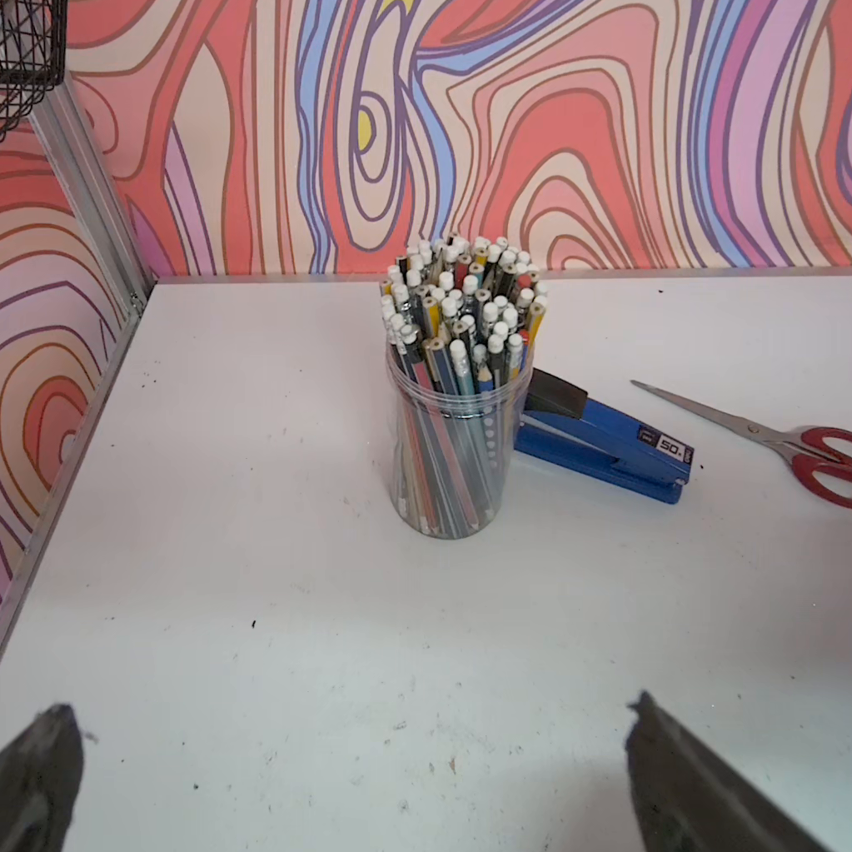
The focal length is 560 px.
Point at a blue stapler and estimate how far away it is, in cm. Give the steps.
Pixel: (573, 434)
Opposite edges: (591, 476), (616, 410)
Size in pixels = sqrt((616 - 591)^2 + (476 - 410)^2) = 71 px
Real size ≈ 5.1 cm
Depth = focal length * real size / size in pixels = 560 * 5.1 / 71 = 40.2 cm
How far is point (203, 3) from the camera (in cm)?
44.8
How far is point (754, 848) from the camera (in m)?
0.07
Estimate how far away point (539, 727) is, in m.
0.33
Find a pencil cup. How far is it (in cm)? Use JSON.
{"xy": [451, 430], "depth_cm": 31.9}
